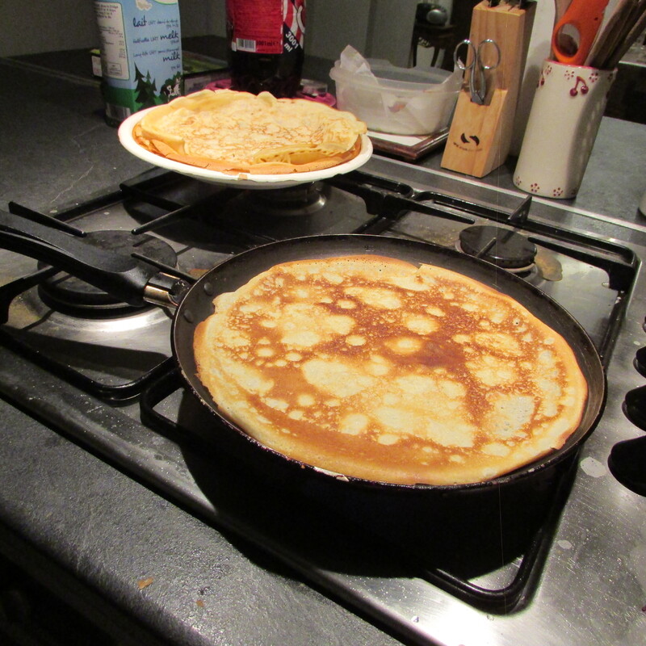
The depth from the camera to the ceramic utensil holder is 93 cm.
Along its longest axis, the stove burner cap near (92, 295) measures 11 cm.
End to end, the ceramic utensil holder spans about 15 cm.
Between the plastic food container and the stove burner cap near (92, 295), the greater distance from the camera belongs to the plastic food container.
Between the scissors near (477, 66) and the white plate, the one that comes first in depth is the white plate.
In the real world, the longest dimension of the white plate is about 23 cm.
